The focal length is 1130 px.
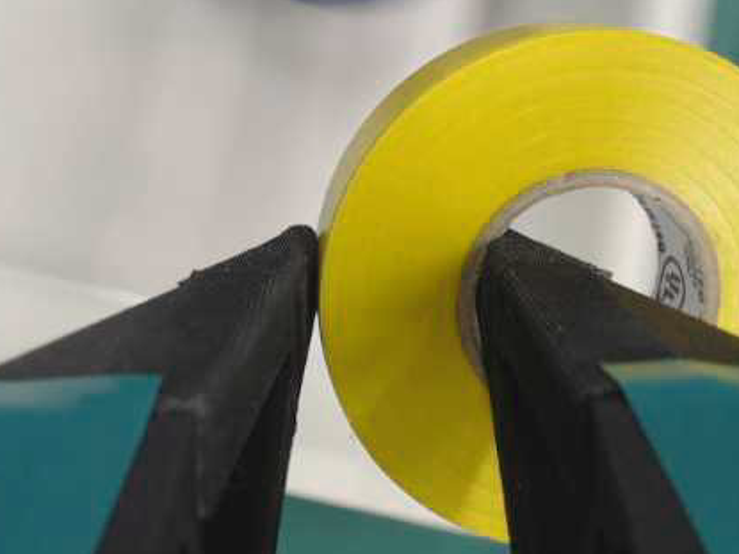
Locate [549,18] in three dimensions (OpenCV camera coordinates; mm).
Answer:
(40, -58, 252)

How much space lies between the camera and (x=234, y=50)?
0.837 feet

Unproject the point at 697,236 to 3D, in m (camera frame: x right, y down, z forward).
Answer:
(0.040, -0.005, 0.138)

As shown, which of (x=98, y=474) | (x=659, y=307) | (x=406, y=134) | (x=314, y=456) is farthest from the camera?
(x=314, y=456)

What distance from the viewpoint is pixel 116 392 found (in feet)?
0.273

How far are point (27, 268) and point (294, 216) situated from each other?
0.062 meters

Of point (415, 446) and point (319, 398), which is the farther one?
point (319, 398)

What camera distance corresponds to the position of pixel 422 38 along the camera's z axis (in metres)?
0.255

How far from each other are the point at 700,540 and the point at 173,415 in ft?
0.120

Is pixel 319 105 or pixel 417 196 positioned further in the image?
pixel 319 105

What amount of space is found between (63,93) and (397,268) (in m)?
0.144

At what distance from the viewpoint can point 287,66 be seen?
25.5 centimetres

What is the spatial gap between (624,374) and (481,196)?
53 millimetres

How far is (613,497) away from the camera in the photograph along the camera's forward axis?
0.076 m

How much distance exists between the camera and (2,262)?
10.10 inches

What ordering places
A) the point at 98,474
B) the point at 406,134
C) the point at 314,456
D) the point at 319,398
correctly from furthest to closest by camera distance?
the point at 319,398, the point at 314,456, the point at 406,134, the point at 98,474

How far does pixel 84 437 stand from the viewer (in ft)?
0.256

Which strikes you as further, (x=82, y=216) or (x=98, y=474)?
(x=82, y=216)

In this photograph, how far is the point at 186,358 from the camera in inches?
3.67

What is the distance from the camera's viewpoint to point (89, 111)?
10.05 inches

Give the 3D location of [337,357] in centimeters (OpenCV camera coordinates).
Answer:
(-0.4, 1.0, 14.0)

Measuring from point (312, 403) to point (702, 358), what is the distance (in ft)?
0.507

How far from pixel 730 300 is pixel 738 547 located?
7.5cm
